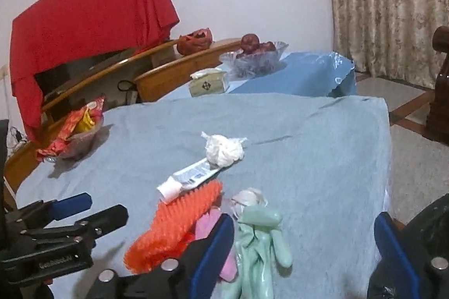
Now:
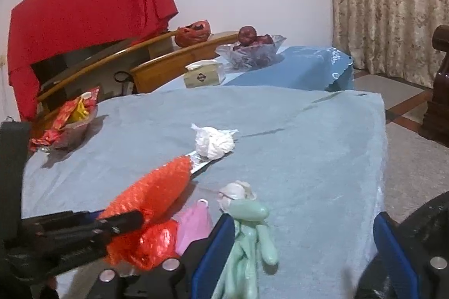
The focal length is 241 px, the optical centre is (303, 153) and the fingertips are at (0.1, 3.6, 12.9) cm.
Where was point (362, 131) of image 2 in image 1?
[368, 136]
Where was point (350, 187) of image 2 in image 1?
[359, 191]
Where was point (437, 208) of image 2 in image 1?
[442, 209]
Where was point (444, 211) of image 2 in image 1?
[448, 211]
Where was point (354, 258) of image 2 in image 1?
[365, 259]
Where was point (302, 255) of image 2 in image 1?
[315, 257]
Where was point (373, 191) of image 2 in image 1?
[381, 195]
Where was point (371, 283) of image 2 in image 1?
[382, 282]
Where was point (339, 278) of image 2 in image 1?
[352, 279]
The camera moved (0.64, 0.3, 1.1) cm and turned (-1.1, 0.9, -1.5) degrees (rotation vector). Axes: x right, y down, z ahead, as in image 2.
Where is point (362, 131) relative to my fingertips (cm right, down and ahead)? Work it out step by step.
In image 1: (368, 136)
Lens distortion: small
With the camera's turn undone = (368, 136) rotated by (1.1, -0.9, 1.5) degrees = (365, 133)
Parallax in x = 365 - 362 = 3 px, too small to triangulate
Depth by eye ≈ 35.5 cm
Right of the camera ≈ 8.9 cm
Down from the camera ≈ -3.3 cm
Offset = (right, down, depth) - fingertips = (8.9, -3.3, 35.5) - (0.1, 3.6, 12.9) = (8.8, -6.9, 22.6) cm
Between the fingers? no
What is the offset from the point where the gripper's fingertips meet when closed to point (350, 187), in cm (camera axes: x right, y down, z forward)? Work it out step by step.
In image 1: (359, 191)
Lens distortion: small
With the camera's turn undone = (359, 191) rotated by (1.1, -0.9, 1.5) degrees = (354, 188)
Parallax in x = 354 - 350 = 4 px, too small to triangulate
Depth by eye ≈ 25.4 cm
Right of the camera ≈ 5.1 cm
Down from the camera ≈ 3.7 cm
Offset = (right, down, depth) - fingertips = (5.1, 3.7, 25.4) - (0.1, 3.6, 12.9) = (5.0, 0.1, 12.5) cm
Between the fingers? no
